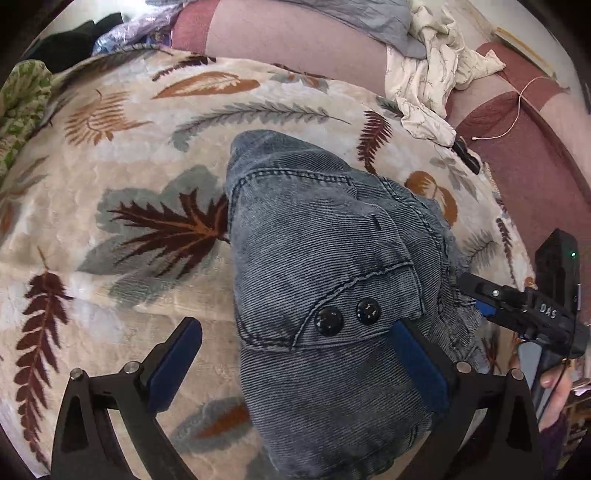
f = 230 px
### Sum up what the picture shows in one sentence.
The picture shows a folded grey denim garment on a leaf-print cover, with black and blue gripper jaws in front of it.

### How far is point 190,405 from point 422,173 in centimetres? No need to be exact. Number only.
42

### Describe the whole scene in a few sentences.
A folded grey denim garment with two dark buttons lies on a cream cover printed with leaves and feathers. Black gripper jaws with blue pads reach in from the bottom, and part of a hand is visible at the right beside another black device. More fabric, including a cream cloth and a pinkish cushioned surface, is bunched up in the background.

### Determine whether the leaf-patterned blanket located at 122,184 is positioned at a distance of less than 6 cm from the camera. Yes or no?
no

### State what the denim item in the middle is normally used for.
It is a garment, normally worn as clothing.

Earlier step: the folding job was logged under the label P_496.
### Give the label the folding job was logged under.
The folding job was logged under P_496.

